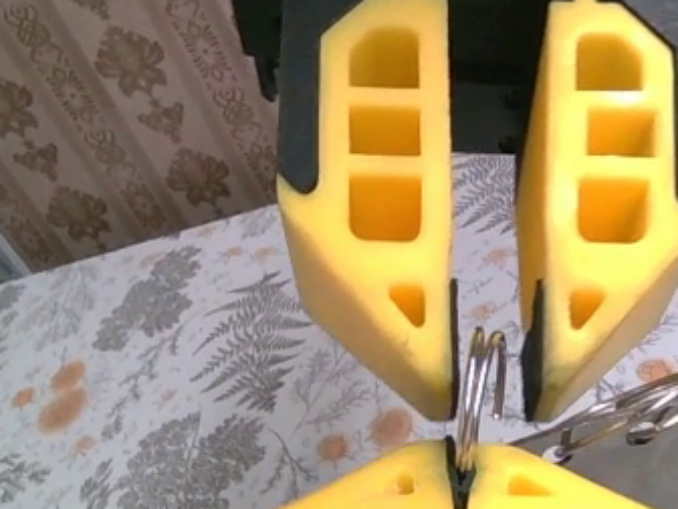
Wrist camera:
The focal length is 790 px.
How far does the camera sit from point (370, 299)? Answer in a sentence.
Point (370, 299) appears at a camera distance of 0.111 m.
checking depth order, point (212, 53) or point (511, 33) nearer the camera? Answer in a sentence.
Between point (212, 53) and point (511, 33), the one closer to the camera is point (511, 33).
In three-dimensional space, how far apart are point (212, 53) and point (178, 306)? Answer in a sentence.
The 3D distance between point (212, 53) and point (178, 306) comes to 0.236 m.
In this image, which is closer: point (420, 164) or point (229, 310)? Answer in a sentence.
Of the two, point (420, 164) and point (229, 310), the one nearest the camera is point (420, 164).
